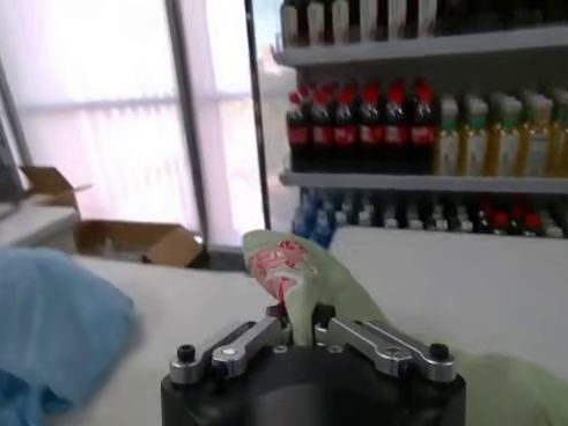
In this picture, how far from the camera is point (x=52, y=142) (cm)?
Approx. 226.3 centimeters.
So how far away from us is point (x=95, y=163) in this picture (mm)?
Approx. 2228 millimeters.
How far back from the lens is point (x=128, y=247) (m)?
Approx. 2.220 meters.
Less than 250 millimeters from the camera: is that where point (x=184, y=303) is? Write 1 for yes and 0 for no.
0
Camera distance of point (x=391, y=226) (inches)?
Approx. 46.2 inches.
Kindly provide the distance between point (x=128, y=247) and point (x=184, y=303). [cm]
Approx. 191.9 centimeters.
